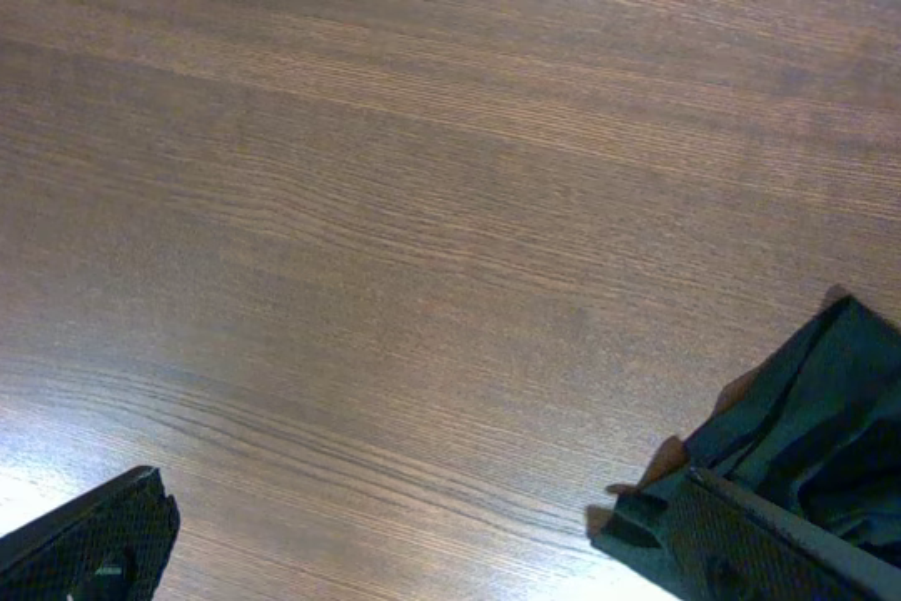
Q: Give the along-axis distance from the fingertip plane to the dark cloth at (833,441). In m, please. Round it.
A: 0.21 m in the pointing direction.
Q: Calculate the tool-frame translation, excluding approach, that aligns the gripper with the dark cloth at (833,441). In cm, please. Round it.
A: Move 27 cm right and 16 cm down.
